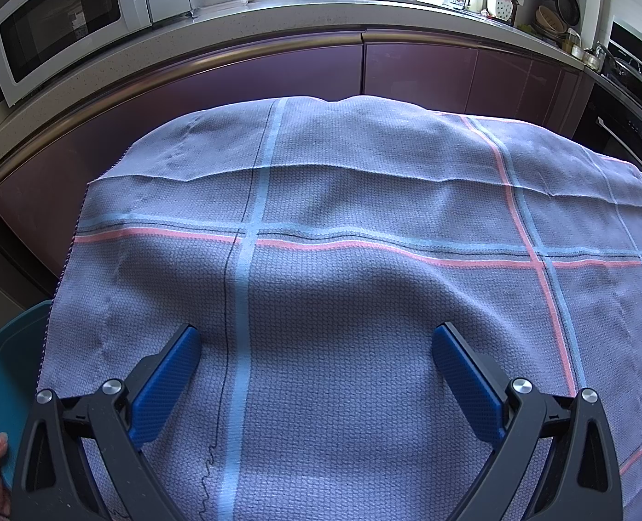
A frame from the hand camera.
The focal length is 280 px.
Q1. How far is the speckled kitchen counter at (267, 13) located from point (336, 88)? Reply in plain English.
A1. Straight line: 18.7 cm.

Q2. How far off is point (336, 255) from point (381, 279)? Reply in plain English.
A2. It's about 2.2 cm.

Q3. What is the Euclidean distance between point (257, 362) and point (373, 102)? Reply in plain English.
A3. I get 20.0 cm.

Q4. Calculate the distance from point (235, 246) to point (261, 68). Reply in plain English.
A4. Roughly 35.2 cm in a straight line.

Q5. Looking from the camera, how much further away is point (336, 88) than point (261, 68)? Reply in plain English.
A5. It's 8.5 cm farther away.

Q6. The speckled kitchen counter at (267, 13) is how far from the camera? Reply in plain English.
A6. The depth is 27.2 cm.

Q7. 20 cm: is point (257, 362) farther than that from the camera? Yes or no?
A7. No

